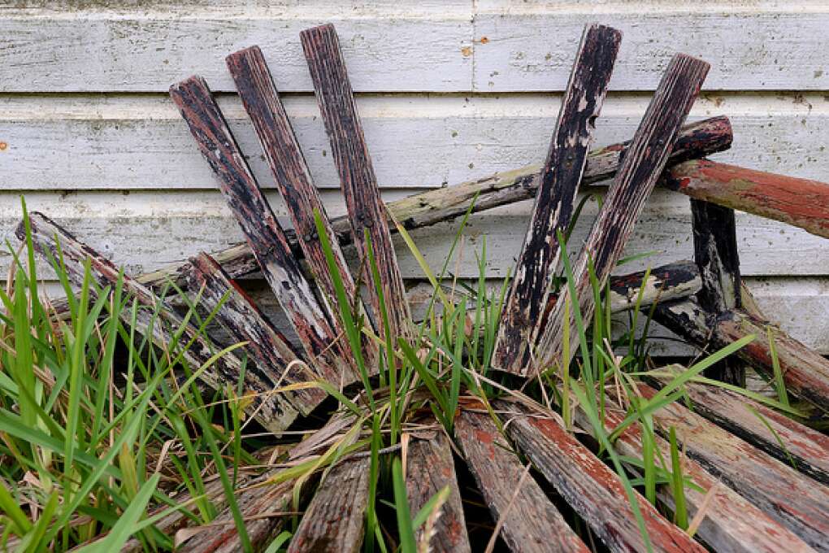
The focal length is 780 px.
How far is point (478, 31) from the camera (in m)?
1.255
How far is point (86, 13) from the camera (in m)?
1.242
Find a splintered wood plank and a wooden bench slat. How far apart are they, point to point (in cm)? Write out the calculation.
Splintered wood plank: at (462, 198), depth ≈ 126.2 cm
Wooden bench slat: at (556, 198), depth ≈ 119.0 cm
Gap in the image plane ≈ 13.9 cm
Depth gap = 126.2 - 119.0 = 7.2 cm
Total distance = √(gap in the image plane² + depth gap²) = √(13.9² + 7.2²) = 15.7 cm
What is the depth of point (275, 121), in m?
1.221
